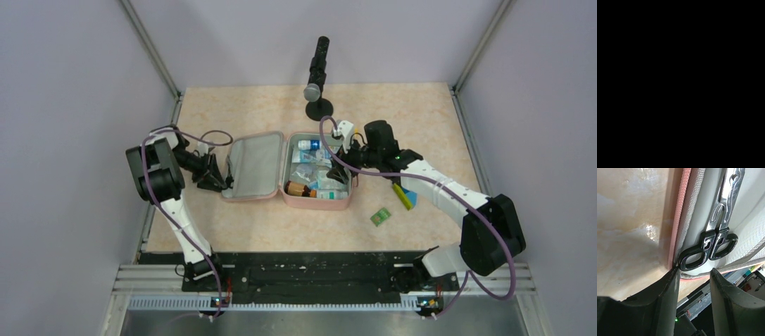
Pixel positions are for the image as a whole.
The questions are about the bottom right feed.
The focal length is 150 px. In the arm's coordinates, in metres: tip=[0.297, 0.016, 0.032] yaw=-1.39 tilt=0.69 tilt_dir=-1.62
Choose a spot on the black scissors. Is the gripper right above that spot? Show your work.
Black scissors: pixel (710, 246)
Going straight down, the gripper lands at: (690, 267)
Error right in the image ≈ 0.023 m
Error up in the image ≈ 0.019 m
Image right, in the arm's axes = (cos(yaw), sin(yaw)) = (cos(-1.39), sin(-1.39)) = (0.180, -0.984)
Image up, in the arm's axes = (-sin(yaw), cos(yaw)) = (0.984, 0.180)
Move = error right * image right + error up * image up = 0.023 * (0.180, -0.984) + 0.019 * (0.984, 0.180) = (0.023, -0.019) m
New position = tip + move = (0.297, 0.016) + (0.023, -0.019) = (0.320, -0.003) m
Length of the move = sqrt(0.023^2 + (-0.019)^2) = 0.030 m
Lined up (within 0.02 m)? 0.030 >= 0.02, so no
